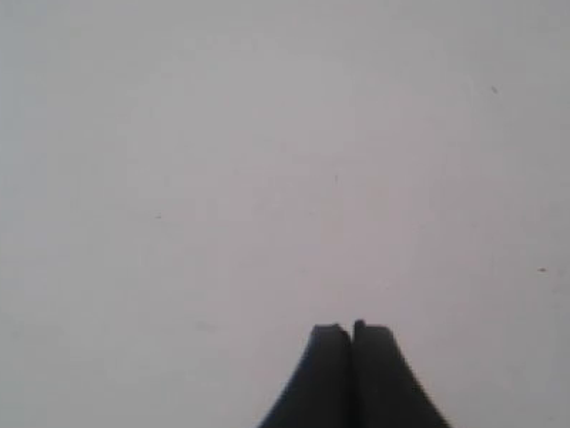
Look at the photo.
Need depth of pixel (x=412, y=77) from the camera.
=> Pixel (x=412, y=77) sits about 41.2 centimeters away.
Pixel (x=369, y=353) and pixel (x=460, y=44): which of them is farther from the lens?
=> Pixel (x=460, y=44).
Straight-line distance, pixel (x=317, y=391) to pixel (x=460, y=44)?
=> The distance is about 38.2 centimeters.
